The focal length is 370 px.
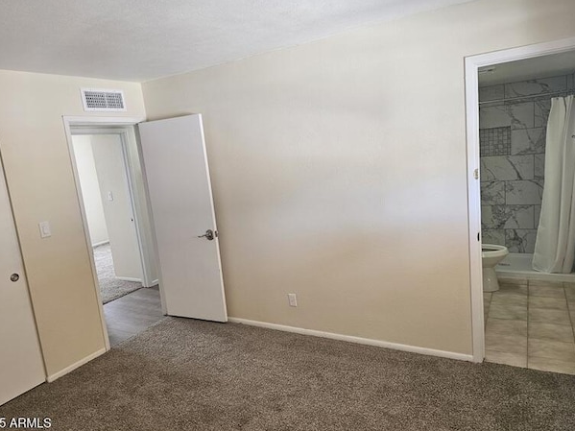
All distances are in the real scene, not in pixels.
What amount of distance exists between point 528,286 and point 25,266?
4.69 metres

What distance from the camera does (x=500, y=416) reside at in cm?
210

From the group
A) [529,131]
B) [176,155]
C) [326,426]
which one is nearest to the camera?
[326,426]

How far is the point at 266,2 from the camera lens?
196 centimetres

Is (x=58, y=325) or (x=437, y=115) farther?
(x=58, y=325)

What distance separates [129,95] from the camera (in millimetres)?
3543

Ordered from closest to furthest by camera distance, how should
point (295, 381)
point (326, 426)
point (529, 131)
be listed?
point (326, 426) → point (295, 381) → point (529, 131)

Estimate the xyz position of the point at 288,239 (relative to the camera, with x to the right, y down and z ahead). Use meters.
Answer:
(0.01, 0.21, 3.20)

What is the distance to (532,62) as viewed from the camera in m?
3.49

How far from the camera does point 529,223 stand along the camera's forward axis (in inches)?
184

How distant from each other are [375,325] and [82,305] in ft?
8.03

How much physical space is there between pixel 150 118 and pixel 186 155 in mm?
662

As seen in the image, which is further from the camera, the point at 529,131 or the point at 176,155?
the point at 529,131

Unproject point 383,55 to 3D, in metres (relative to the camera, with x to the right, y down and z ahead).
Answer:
(0.66, -1.10, 2.56)

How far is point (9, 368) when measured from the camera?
8.72 feet

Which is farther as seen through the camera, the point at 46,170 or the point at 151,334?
the point at 151,334

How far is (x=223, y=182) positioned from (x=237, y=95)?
79cm

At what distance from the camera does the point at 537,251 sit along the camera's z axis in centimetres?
431

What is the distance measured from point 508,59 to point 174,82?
2.69m

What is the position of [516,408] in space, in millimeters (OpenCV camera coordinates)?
(1303, 1097, 2147)

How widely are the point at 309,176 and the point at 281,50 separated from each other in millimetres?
1006

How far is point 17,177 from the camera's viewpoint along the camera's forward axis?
2.71 m

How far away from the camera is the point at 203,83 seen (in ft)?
10.9
